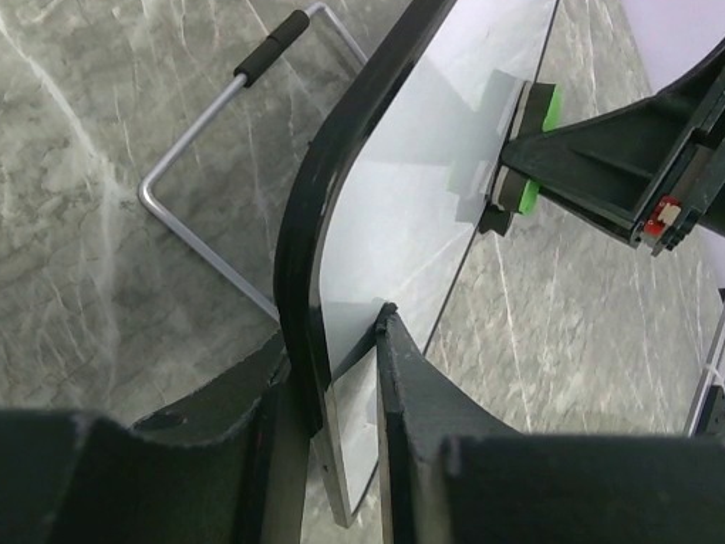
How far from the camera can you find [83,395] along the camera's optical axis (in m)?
0.197

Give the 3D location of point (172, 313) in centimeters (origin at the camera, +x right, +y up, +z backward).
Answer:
(-7.5, -1.6, -22.2)

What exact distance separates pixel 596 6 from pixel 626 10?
0.126m

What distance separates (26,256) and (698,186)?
276 millimetres

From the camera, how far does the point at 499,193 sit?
0.304m

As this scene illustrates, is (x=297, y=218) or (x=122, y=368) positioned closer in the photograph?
(x=297, y=218)

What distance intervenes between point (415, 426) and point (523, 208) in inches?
9.86

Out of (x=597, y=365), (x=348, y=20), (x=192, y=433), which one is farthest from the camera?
(x=597, y=365)

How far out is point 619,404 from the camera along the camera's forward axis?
0.474 metres

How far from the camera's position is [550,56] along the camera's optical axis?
47.5 cm

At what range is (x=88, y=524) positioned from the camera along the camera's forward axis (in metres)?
0.032

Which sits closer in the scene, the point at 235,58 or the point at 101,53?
the point at 101,53

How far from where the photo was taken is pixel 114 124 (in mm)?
215

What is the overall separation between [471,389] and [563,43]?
342 mm

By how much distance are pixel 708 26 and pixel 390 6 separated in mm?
489

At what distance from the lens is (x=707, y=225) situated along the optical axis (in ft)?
0.900

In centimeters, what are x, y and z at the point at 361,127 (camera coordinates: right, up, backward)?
(0.0, 2.6, -9.8)

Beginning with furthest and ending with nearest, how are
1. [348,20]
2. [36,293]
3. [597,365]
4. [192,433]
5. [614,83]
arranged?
1. [614,83]
2. [597,365]
3. [348,20]
4. [36,293]
5. [192,433]

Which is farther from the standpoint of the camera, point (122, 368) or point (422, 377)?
point (122, 368)

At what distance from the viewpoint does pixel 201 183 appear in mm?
237

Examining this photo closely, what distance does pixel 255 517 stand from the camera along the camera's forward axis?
62mm

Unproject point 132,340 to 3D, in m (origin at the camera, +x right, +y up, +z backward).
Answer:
(-0.086, -0.026, -0.210)

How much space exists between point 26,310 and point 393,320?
0.436ft
